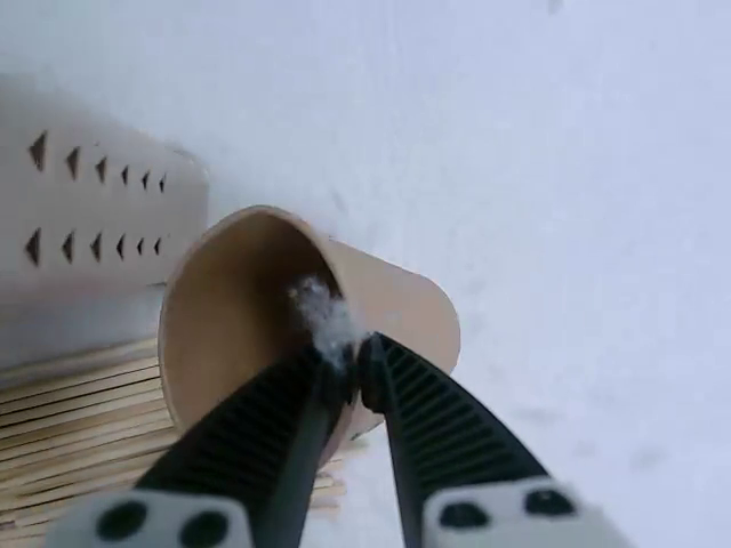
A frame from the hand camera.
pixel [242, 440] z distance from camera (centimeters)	10
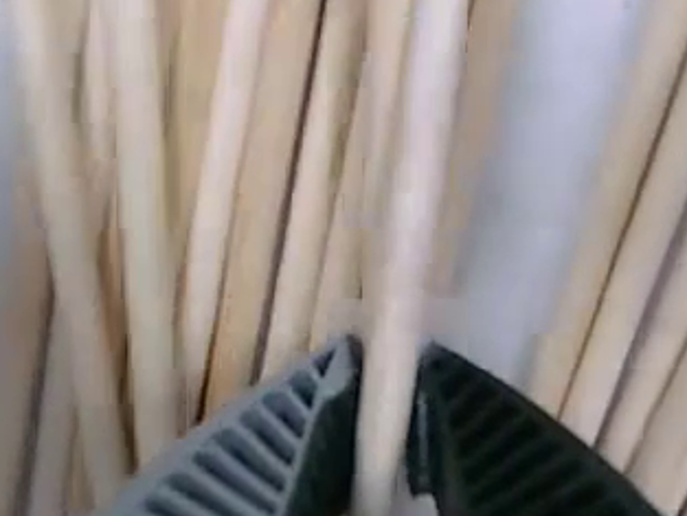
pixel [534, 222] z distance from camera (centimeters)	13
